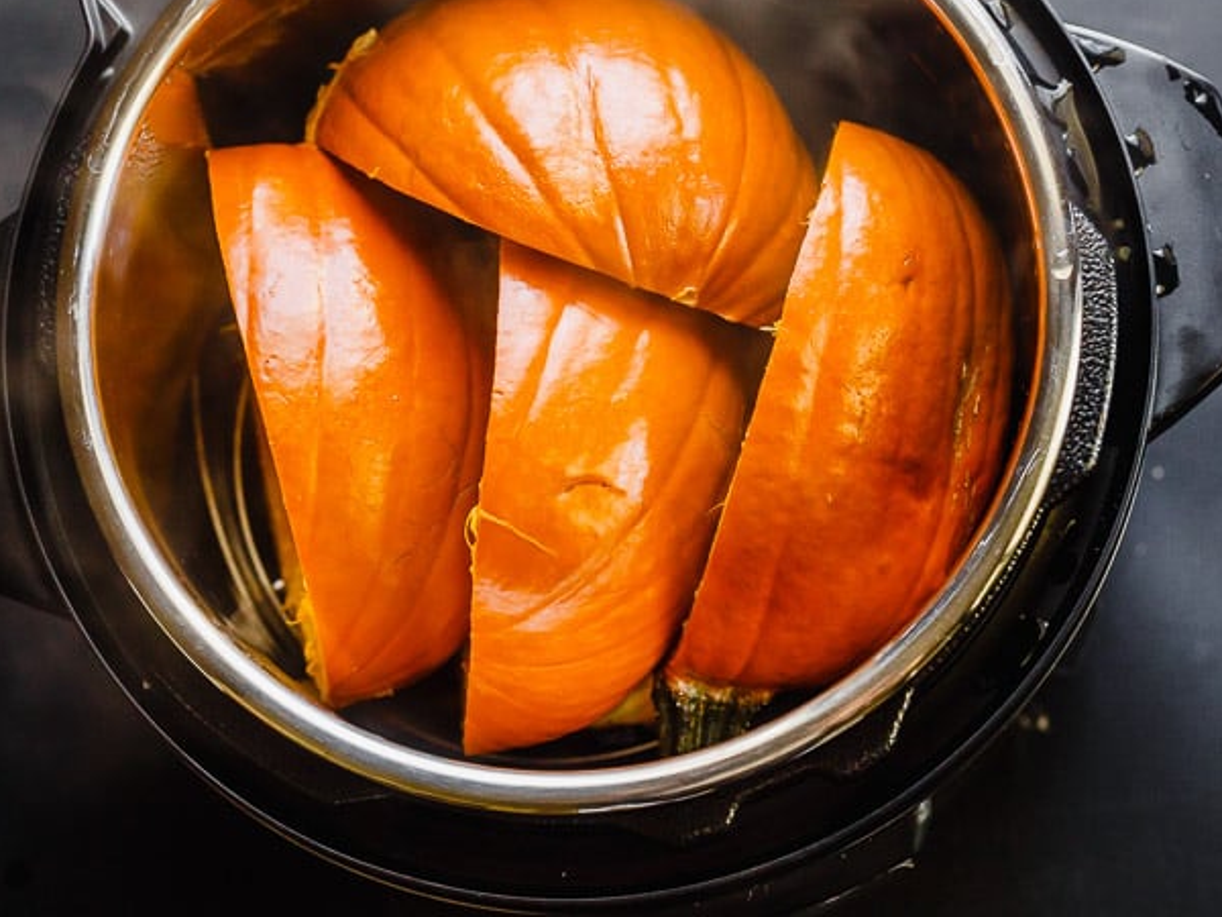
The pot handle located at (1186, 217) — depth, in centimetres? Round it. 50 cm
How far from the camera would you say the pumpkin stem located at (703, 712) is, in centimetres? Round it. 51 cm
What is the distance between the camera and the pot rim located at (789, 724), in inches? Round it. 18 in
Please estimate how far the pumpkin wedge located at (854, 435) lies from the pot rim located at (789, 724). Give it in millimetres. 68 mm
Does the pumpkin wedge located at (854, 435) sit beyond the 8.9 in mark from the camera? yes
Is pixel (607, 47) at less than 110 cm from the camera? yes
